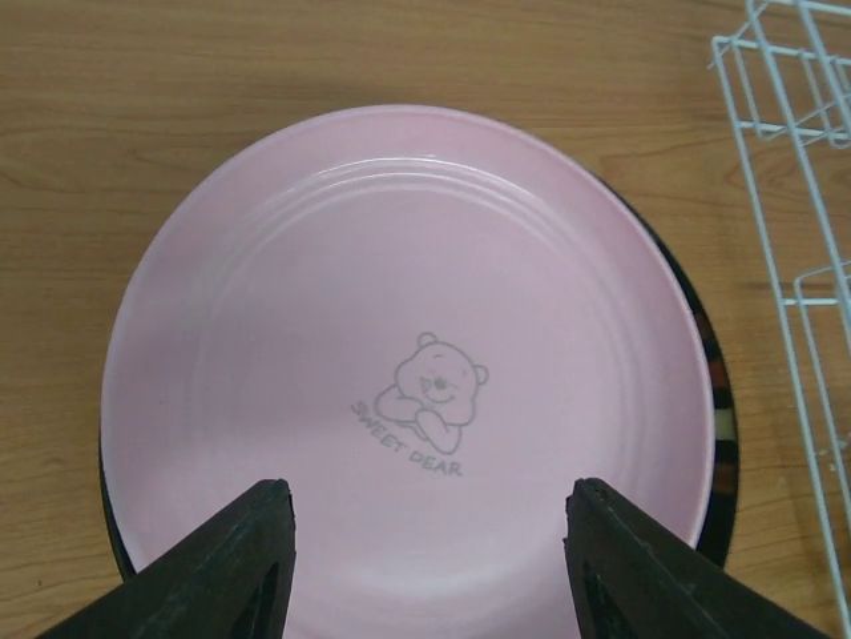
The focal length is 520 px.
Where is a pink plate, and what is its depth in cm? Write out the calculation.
Position in the image: (400, 313)
Edge pixels: (105, 372), (705, 372)
Apparent size = 705 - 105 = 600 px
Actual size: about 19.9 cm
Distance from the camera = focal length * actual size / apparent size = 520 * 19.9 / 600 = 17.2 cm
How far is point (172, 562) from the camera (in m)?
0.064
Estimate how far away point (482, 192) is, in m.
0.203
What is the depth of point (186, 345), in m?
0.160
